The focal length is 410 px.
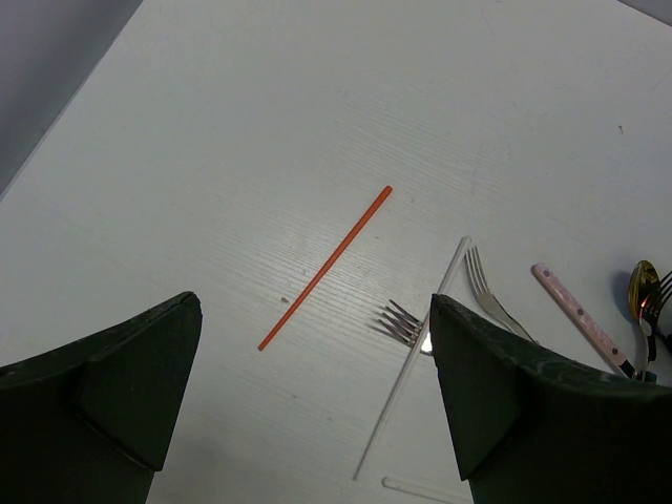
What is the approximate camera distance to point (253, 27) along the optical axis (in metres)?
0.408

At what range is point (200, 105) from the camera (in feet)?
1.254

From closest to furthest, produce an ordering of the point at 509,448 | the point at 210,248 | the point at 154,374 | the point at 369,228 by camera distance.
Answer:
the point at 509,448 < the point at 154,374 < the point at 210,248 < the point at 369,228

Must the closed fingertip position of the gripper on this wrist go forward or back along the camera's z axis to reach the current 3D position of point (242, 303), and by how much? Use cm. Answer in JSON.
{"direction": "forward", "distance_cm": 19.8}

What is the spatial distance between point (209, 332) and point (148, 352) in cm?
24.1

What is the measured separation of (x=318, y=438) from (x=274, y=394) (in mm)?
50

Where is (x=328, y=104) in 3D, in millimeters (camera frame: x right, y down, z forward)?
(0, -147, 400)

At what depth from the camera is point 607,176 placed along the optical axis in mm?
425

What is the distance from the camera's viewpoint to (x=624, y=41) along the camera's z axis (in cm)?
46.6

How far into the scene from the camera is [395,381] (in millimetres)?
351

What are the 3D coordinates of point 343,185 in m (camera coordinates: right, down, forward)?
(0.015, -0.066, 0.383)

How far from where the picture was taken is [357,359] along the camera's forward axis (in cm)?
35.0

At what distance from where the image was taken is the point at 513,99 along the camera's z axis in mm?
430

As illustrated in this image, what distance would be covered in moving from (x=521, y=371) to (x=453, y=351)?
0.136 feet

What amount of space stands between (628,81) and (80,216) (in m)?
0.579

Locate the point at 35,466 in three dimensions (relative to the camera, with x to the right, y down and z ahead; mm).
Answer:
(-49, 35, 68)

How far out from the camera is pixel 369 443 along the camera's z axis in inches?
13.24

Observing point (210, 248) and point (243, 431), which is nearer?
point (243, 431)

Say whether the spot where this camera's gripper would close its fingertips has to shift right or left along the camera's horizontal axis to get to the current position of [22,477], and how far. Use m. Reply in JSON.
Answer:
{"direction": "left", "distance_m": 0.045}

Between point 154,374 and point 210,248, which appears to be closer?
point 154,374

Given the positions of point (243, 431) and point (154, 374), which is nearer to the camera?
point (154, 374)

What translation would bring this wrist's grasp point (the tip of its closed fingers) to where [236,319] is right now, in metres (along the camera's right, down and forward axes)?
(-0.071, 0.036, 0.195)

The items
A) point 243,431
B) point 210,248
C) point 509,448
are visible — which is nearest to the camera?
point 509,448

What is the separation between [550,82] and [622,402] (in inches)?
19.12

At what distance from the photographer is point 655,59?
46.6 cm

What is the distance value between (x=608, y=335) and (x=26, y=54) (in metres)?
0.584

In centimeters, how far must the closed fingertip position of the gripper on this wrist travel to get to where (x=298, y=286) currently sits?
20.9
